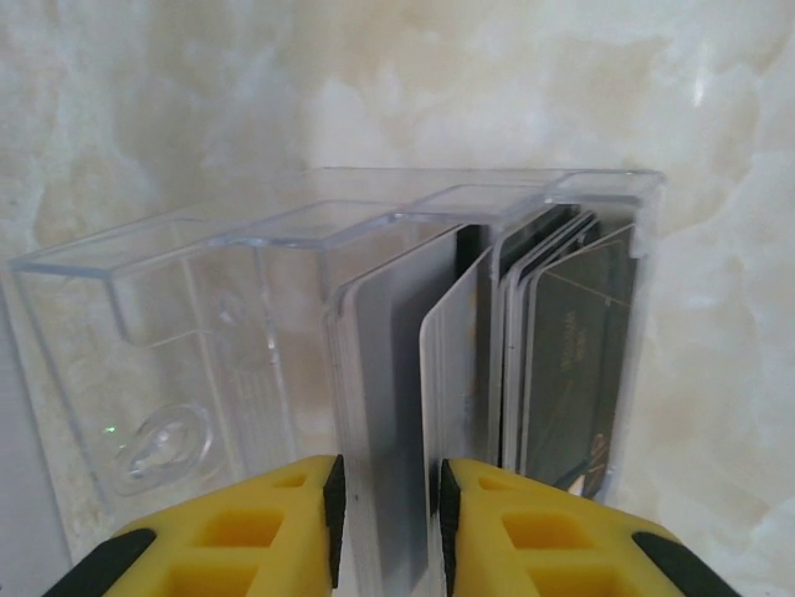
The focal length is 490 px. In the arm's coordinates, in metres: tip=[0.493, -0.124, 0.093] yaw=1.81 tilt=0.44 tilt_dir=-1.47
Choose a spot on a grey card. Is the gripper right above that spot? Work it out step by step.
Grey card: at (385, 373)
Going straight down, the gripper lands at: (393, 481)
Offset right in the picture ≈ -0.003 m
Offset up in the picture ≈ 0.021 m
Picture right, in the arm's axes = (cos(yaw), sin(yaw)) = (cos(1.81), sin(1.81)) = (-0.237, 0.972)
Picture up, in the arm's axes = (-sin(yaw), cos(yaw)) = (-0.972, -0.237)
Move = offset right × picture right + offset up × picture up = -0.003 × (-0.237, 0.972) + 0.021 × (-0.972, -0.237) = (-0.020, -0.008) m
Target = tip + move = (0.493, -0.124) + (-0.020, -0.008) = (0.473, -0.132) m
Length of the move = √((-0.020)² + (-0.008)²) = 0.022 m
Lined up (within 0.02 m)? 0.022 ≥ 0.02, so no
